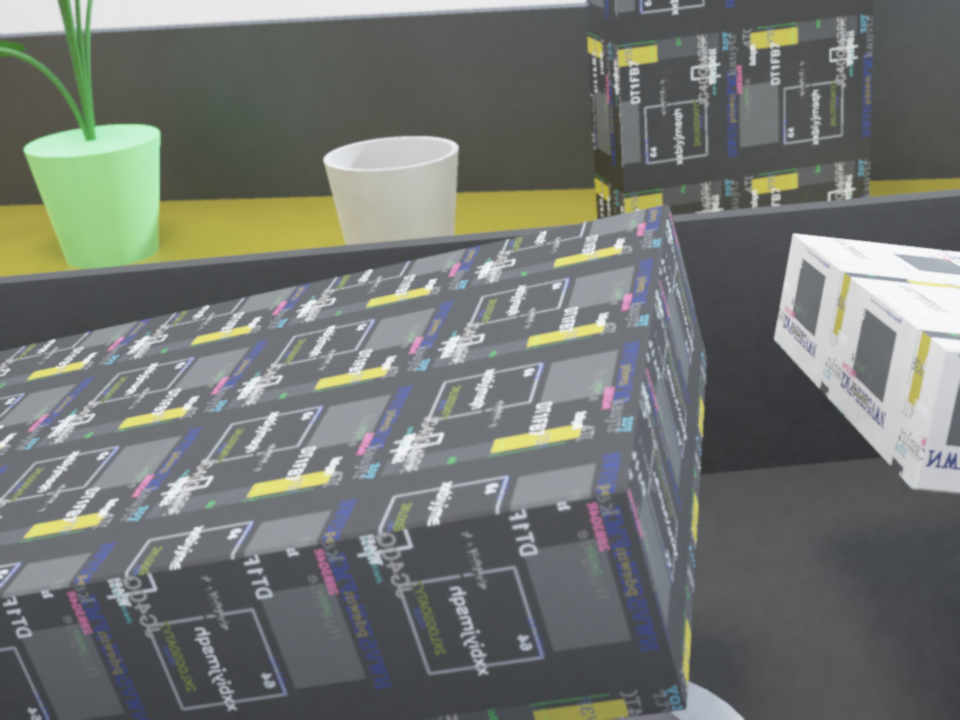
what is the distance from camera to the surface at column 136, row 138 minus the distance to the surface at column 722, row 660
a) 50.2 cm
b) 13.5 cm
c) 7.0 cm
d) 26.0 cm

a)

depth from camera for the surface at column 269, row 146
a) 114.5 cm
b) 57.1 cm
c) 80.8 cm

a)

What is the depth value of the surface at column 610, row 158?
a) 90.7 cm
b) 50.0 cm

a)

